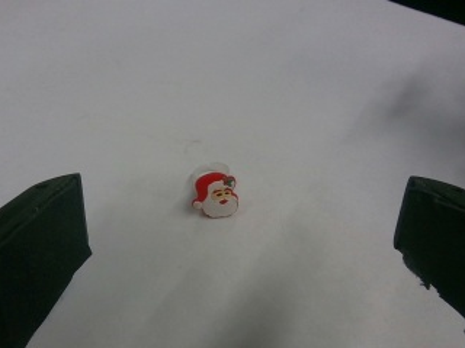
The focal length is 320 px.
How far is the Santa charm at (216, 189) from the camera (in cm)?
15.2
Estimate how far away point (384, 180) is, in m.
0.19
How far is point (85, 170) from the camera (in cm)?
17.5
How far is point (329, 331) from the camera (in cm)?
13.4
